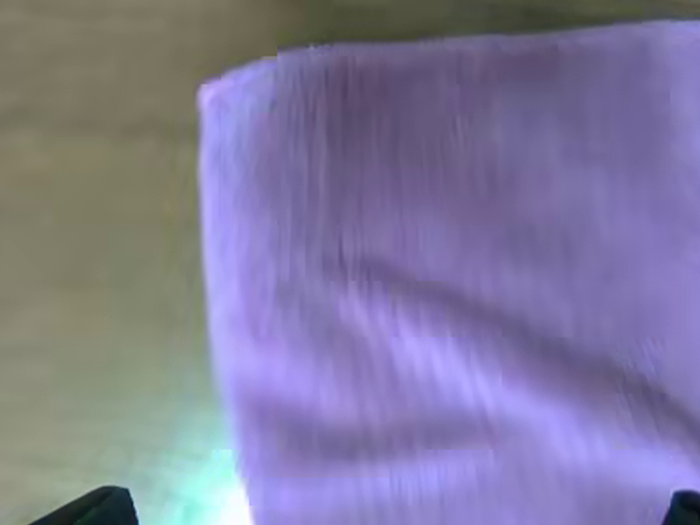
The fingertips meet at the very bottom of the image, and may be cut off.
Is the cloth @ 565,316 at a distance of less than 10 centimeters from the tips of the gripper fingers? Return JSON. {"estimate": false}
